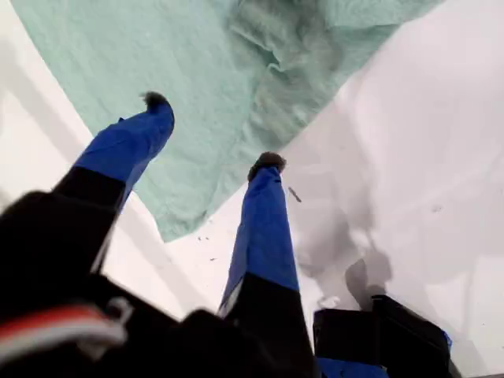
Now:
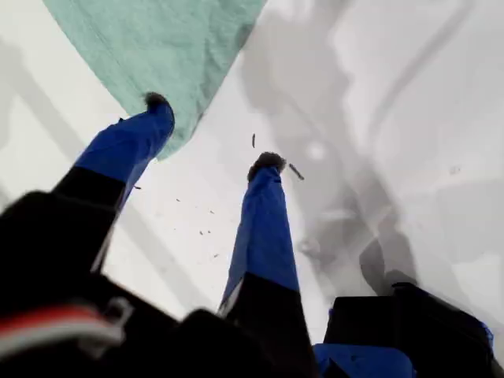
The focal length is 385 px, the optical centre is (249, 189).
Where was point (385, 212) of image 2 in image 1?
[371, 236]
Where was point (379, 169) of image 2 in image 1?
[369, 202]
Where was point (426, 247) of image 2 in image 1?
[404, 269]
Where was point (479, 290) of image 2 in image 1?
[446, 307]
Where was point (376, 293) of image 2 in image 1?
[357, 300]
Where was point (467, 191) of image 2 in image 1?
[443, 230]
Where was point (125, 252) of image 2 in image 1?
[124, 251]
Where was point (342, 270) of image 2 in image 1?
[329, 279]
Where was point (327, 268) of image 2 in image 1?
[316, 277]
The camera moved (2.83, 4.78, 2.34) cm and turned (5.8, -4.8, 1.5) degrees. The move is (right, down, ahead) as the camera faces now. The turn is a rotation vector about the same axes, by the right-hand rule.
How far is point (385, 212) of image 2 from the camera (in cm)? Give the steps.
Same point in image 1: (371, 236)
Lens distortion: small
Without the rotation = (371, 236) rotated by (-5.8, 4.8, -1.5) degrees = (412, 275)
Disparity in y = 275 - 212 = 63 px
Pixels from centre = 275 - 189 = 86 px
Depth = (focal length · move down - pixels from centre · move ahead) / disparity = (385 · 4.78 - 86 · 2.34) / 63 = (1840.3 - 201.24) / 63 = 1639.06 / 63 = 26.0 cm
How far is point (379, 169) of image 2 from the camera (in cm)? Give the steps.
Same point in image 1: (369, 202)
Lens distortion: small
Without the rotation = (369, 202) rotated by (-5.8, 4.8, -1.5) degrees = (407, 239)
Disparity in y = 239 - 169 = 70 px
Pixels from centre = 239 - 189 = 50 px
Depth = (focal length · move down - pixels from centre · move ahead) / disparity = (385 · 4.78 - 50 · 2.34) / 70 = (1840.3 - 117) / 70 = 1723.3 / 70 = 24.6 cm
